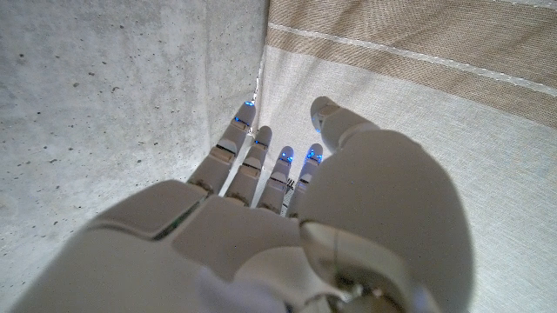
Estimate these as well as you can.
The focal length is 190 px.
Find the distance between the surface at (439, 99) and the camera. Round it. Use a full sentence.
The distance between the lens and the surface at (439, 99) is 46 centimetres.
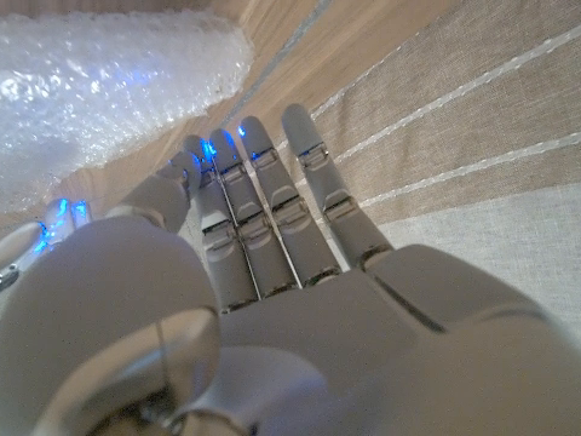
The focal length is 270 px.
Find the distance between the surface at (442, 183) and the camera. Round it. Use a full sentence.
The distance between the lens and the surface at (442, 183) is 50 centimetres.
